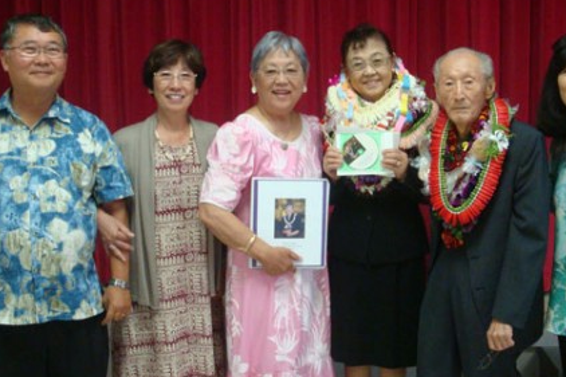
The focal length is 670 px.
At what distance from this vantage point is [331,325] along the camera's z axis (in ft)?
7.98

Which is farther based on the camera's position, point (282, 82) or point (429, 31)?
point (429, 31)

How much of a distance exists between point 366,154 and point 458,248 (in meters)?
0.42

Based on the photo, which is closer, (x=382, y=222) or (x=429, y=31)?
(x=382, y=222)

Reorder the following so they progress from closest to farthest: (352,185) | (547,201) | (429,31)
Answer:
(547,201), (352,185), (429,31)

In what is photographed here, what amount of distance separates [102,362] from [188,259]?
43cm

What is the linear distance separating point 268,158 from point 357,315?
0.65m

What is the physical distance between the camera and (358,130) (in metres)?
2.19

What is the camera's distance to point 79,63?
3.95m

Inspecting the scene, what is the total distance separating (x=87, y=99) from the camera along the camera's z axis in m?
3.99

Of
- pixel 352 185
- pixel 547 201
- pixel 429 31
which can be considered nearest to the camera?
pixel 547 201

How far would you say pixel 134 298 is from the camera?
232 cm

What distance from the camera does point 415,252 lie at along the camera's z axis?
2343 mm

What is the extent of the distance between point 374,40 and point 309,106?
59.3 inches

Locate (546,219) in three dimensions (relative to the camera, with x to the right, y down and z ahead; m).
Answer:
(0.78, 0.09, 1.98)

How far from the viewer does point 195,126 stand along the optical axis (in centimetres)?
238

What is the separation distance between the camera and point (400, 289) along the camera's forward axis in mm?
2357

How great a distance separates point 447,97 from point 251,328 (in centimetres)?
100

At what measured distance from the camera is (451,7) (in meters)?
3.64

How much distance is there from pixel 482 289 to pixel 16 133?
149cm

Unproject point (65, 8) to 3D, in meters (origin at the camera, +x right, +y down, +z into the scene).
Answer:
(-1.28, -1.06, 3.91)

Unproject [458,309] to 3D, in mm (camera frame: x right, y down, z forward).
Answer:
(547, 376, 2090)
